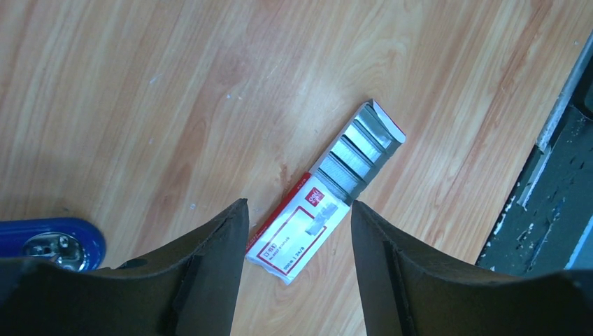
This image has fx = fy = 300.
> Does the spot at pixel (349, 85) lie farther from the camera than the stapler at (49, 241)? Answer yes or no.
yes
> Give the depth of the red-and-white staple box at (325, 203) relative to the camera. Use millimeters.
I'd say 199 millimeters.
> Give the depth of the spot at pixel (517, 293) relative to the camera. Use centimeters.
Close to 4.1 centimeters.
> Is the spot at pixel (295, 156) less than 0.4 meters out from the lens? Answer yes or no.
yes
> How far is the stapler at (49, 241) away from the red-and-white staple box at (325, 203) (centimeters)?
Just about 15.3 centimeters.
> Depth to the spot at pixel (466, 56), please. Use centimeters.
I'd estimate 22.6 centimeters.
